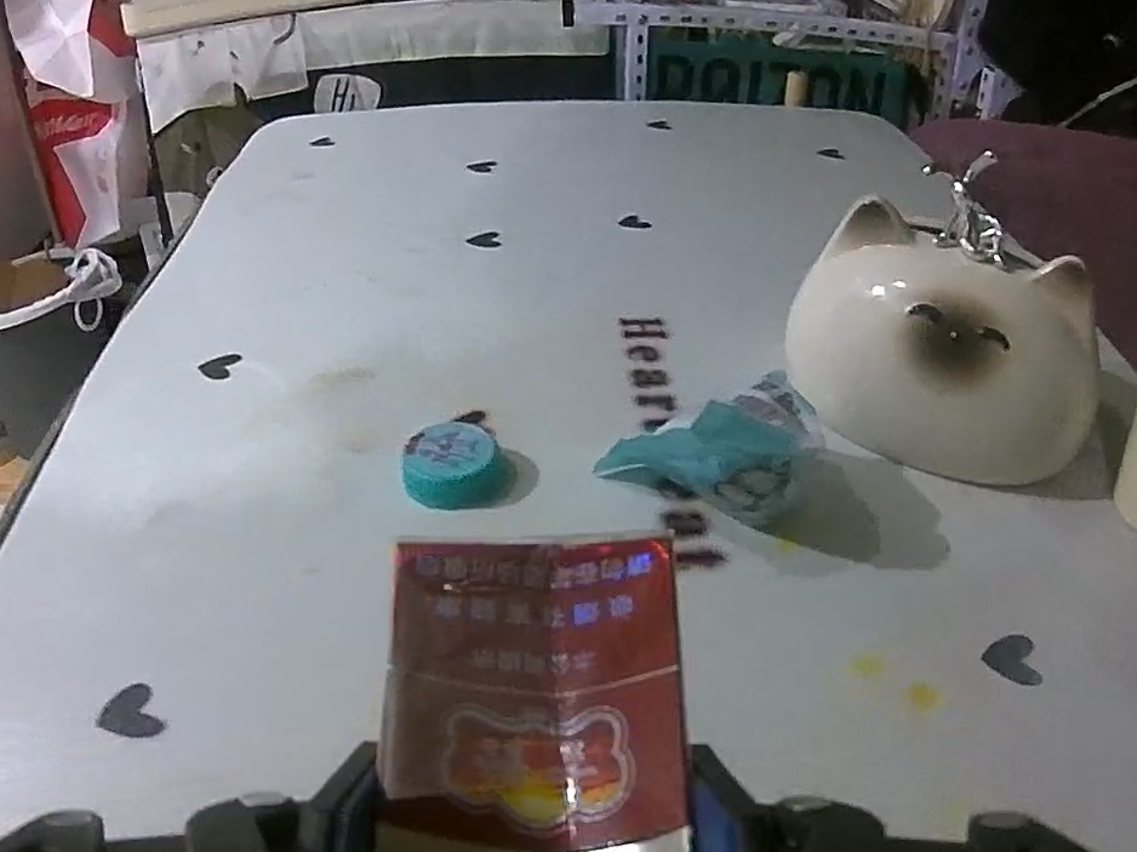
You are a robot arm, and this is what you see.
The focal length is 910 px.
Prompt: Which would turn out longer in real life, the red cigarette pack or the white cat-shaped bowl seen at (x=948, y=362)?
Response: the white cat-shaped bowl

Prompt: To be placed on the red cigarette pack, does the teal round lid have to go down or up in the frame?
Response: down

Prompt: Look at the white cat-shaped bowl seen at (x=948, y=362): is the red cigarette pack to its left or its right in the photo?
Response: left

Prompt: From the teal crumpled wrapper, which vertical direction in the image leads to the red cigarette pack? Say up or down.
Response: down

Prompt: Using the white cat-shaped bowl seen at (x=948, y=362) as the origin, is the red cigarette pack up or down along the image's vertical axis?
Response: down

